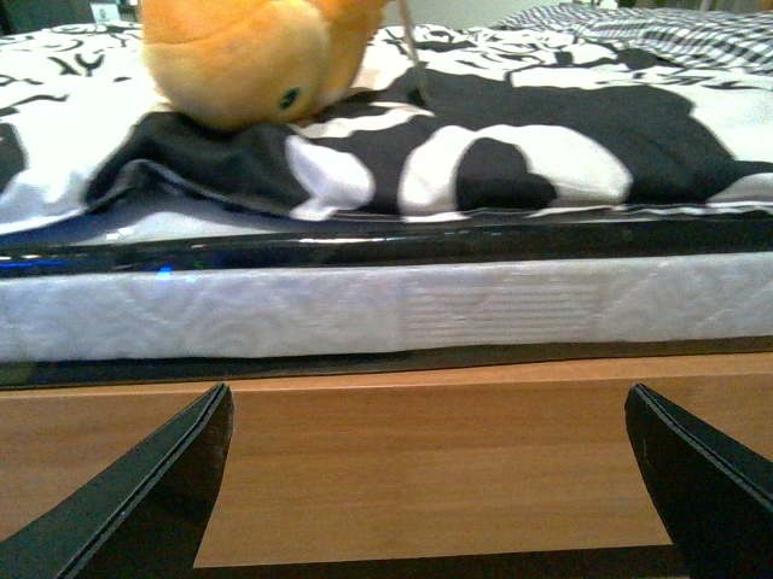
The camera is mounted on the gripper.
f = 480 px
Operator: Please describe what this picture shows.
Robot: The picture shows a bed-like piece of furniture with a wooden side panel, a pale quilted layer, a black-and-white patterned cover and a plush orange object on top, with dark gripper fingers visible at the lower corners.
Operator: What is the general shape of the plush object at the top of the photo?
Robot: The plush object has a rounded, bulging shape.
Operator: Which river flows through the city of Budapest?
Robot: The Danube flows through Budapest.
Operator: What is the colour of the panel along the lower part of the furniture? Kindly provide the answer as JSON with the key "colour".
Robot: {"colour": "brown"}
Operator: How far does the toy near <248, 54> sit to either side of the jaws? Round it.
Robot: 3 inches to the left
